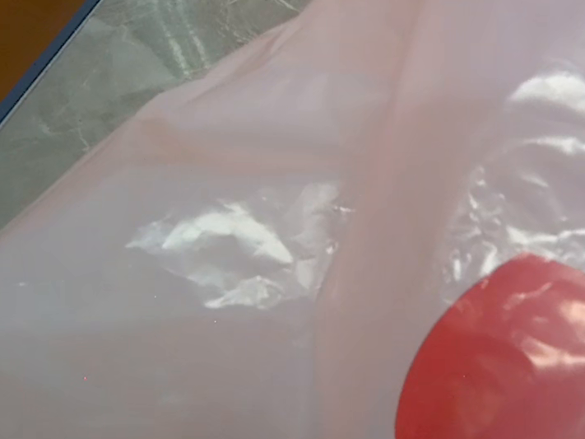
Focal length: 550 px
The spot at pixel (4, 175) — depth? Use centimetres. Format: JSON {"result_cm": 29.1}
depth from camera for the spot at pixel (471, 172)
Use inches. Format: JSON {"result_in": 3.9}
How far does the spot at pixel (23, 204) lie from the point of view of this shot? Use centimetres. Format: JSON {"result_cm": 27.6}
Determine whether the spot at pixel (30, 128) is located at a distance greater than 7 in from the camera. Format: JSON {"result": true}
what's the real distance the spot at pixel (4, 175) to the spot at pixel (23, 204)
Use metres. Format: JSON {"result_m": 0.024}
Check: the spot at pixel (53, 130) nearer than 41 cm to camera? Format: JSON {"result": true}
